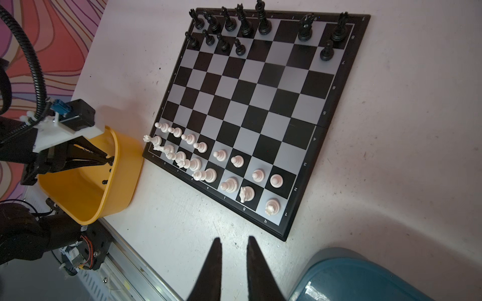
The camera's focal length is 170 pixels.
<question>To get to the board located at column 255, row 103, what vertical direction in the photo does the shallow yellow plastic tray located at column 89, row 200 need to move in?</question>
<answer>up</answer>
<question>Measured against the black pawn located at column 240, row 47, does the shallow yellow plastic tray located at column 89, row 200 sit left or right in the frame?</question>
<answer>left</answer>
<question>Which direction on screen, down or up, brings the black pawn to the board located at column 255, row 103?</question>
<answer>down</answer>
<question>How should the gripper move sideways to line up with the board located at column 255, row 103: to the left or to the right?</question>
<answer>right</answer>
<question>would the gripper's fingertips end up beyond the shallow yellow plastic tray located at column 89, row 200 after going 40 cm forward? Reply YES or NO.</question>
<answer>YES</answer>
